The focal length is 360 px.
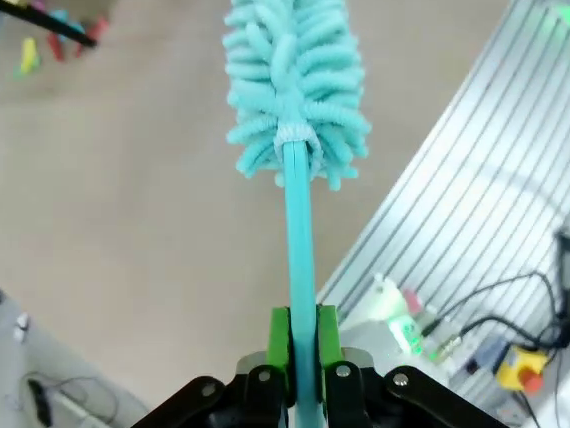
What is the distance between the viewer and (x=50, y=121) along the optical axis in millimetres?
393

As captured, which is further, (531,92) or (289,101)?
(531,92)

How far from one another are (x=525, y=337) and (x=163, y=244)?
63.6 cm

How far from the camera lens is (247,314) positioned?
0.42m

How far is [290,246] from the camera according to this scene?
134mm

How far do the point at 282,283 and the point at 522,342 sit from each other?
49.1 cm

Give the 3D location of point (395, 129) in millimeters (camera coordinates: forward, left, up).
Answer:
(377, -120, 92)

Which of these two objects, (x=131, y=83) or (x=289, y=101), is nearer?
(x=289, y=101)

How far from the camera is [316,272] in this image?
40.9cm

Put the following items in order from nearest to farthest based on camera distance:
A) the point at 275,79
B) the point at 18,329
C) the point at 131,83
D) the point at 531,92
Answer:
the point at 275,79, the point at 131,83, the point at 531,92, the point at 18,329

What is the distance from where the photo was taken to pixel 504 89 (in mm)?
493

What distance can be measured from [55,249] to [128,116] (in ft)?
0.69

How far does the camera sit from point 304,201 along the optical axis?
5.33 inches

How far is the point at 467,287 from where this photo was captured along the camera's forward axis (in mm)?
544

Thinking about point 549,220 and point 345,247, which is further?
point 549,220

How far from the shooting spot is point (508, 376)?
0.52 m

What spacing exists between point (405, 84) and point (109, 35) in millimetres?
355

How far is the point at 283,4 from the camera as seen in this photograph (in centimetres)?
13.8

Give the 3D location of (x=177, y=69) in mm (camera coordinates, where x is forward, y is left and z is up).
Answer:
(377, 121, 164)

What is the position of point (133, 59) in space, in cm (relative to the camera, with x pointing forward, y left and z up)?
(37.7, 17.8, 18.3)

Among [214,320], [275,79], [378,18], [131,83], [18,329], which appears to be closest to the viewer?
[275,79]

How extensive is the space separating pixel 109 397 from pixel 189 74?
1.72 m

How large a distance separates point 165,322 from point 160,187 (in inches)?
6.75
